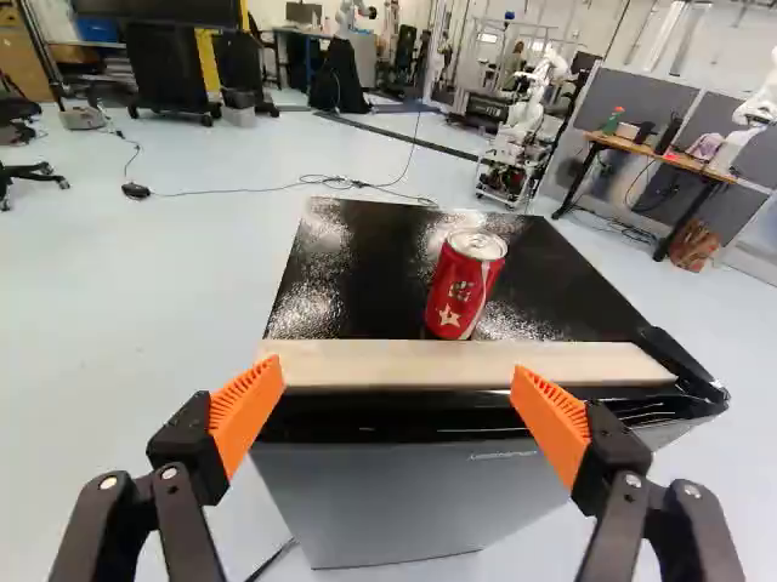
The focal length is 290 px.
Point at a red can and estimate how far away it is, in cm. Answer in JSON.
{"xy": [470, 261], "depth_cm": 23.9}
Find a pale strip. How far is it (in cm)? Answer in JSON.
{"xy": [313, 364], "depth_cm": 27.7}
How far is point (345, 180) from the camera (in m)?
2.697
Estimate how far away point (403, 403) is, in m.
0.264
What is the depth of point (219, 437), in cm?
11.7
